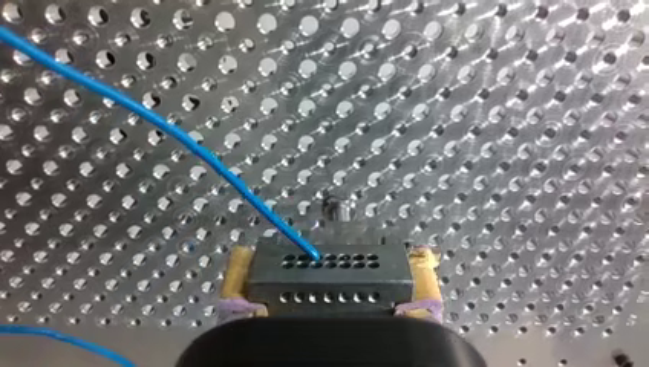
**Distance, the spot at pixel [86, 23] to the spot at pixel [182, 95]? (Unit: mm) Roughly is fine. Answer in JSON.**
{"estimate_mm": 54}

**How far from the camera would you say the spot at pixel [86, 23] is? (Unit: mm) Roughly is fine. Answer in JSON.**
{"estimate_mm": 221}

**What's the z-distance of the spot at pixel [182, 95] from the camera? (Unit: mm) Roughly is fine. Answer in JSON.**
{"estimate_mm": 237}

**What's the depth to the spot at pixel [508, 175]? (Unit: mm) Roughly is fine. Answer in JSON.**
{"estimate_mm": 260}

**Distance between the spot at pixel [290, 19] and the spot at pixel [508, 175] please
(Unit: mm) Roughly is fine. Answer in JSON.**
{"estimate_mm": 146}

